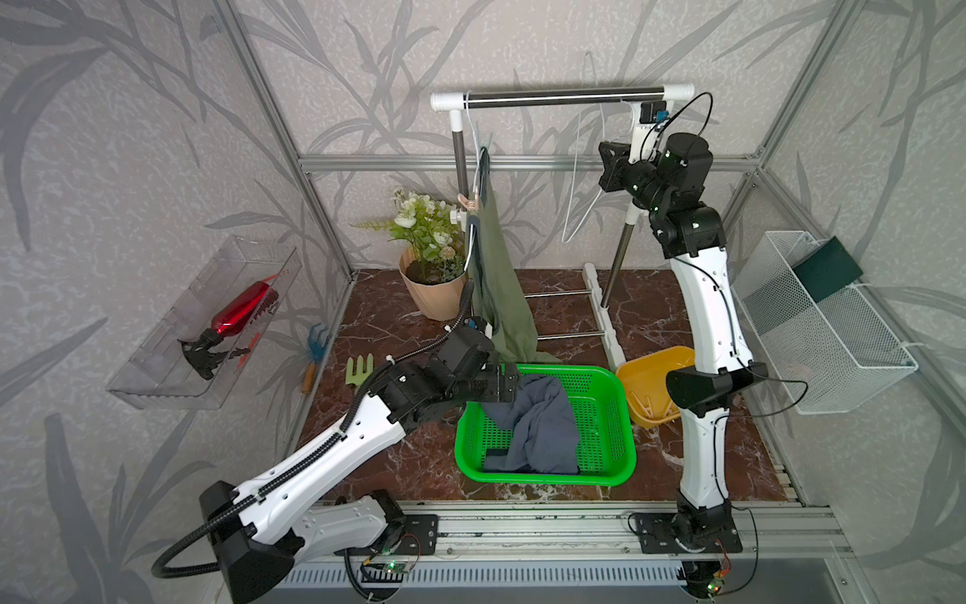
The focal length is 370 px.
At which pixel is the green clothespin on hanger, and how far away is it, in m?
(489, 144), 0.841 m
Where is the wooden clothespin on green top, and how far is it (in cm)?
(468, 205), 62.6 cm
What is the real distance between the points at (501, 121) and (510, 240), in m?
0.369
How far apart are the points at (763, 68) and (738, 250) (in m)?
0.468
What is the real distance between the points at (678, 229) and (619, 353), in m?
0.514
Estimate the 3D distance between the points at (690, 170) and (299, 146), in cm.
91.0
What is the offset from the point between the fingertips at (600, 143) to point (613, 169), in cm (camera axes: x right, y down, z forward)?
0.1, 7.7, -7.9
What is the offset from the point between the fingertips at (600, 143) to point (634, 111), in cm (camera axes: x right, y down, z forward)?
2.6, -0.4, -10.8
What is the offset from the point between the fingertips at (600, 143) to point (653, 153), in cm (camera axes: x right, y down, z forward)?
6.1, 5.9, -9.9
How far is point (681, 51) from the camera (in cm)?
79.2
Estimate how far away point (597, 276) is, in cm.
116.0
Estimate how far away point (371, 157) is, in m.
0.957
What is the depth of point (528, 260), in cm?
124.6
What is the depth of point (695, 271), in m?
0.522
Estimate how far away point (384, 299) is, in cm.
116.3
